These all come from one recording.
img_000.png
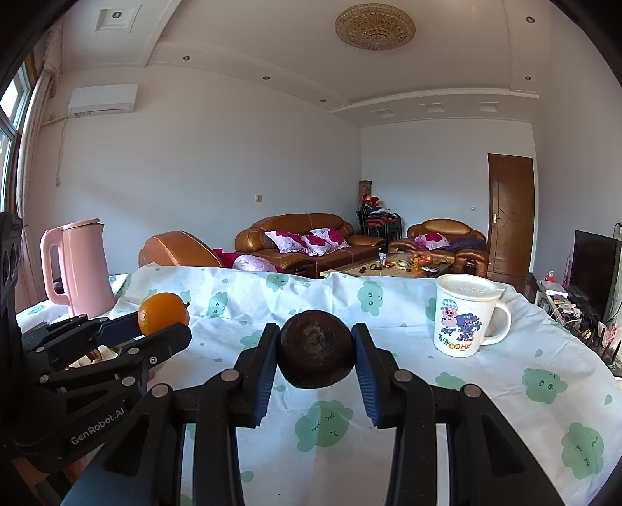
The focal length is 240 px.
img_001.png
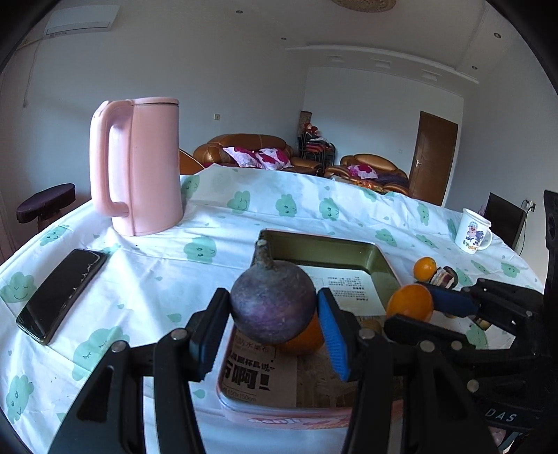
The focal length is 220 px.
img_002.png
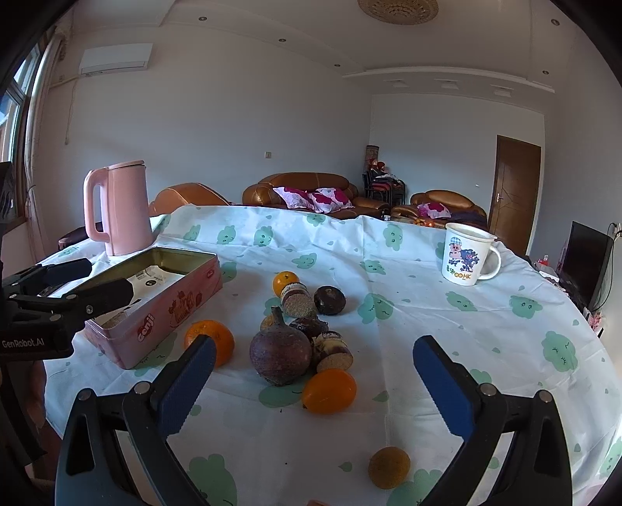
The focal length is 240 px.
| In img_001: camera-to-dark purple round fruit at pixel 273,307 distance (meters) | 0.10 |
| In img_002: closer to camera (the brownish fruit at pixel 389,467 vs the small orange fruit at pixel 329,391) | brownish fruit |
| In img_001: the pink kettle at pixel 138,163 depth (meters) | 0.25 |
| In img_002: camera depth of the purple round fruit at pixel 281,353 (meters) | 0.17 |
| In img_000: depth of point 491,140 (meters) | 2.81 |
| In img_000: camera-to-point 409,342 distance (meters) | 0.32 |
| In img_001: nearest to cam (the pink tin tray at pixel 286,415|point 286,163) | pink tin tray at pixel 286,415 |
